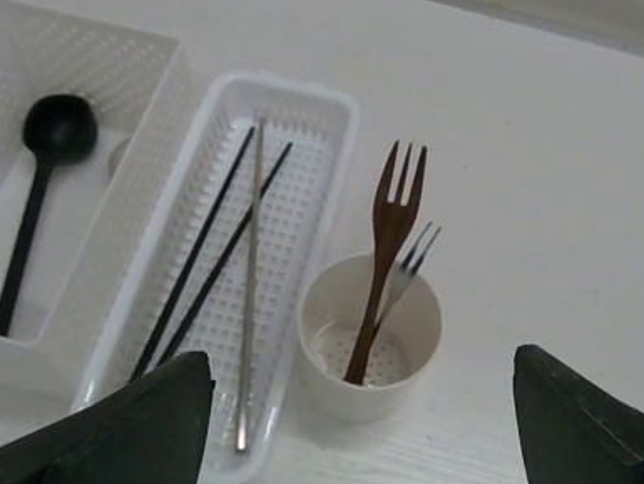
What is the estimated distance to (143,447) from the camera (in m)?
0.109

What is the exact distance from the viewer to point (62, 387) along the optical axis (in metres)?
0.367

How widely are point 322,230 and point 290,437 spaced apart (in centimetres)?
12.5

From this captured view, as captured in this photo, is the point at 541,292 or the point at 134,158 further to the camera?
the point at 541,292

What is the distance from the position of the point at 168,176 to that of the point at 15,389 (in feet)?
0.504

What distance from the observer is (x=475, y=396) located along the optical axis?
1.316 ft

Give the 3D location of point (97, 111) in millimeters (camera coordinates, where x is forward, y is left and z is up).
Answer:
(476, 153, 89)

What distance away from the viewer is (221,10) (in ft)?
1.819

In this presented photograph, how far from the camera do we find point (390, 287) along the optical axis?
35.5 cm

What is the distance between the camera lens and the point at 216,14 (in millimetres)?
553

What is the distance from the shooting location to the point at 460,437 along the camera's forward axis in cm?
38.8

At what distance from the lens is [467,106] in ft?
1.692

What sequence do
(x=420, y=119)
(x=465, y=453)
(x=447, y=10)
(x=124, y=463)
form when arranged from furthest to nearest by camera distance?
(x=447, y=10)
(x=420, y=119)
(x=465, y=453)
(x=124, y=463)

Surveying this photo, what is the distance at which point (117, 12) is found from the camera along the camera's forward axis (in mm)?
549

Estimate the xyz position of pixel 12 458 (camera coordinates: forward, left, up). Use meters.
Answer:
(0.090, 0.041, -0.029)

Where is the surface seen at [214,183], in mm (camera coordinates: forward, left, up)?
(468, 73, 40)

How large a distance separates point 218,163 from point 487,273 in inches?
7.98

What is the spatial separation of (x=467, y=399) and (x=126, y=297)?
0.211 m

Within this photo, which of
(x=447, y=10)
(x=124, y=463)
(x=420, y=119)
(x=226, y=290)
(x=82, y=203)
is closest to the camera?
(x=124, y=463)

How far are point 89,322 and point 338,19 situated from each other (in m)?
0.331

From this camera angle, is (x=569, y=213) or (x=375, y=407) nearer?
(x=375, y=407)

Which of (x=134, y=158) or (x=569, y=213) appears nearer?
(x=134, y=158)
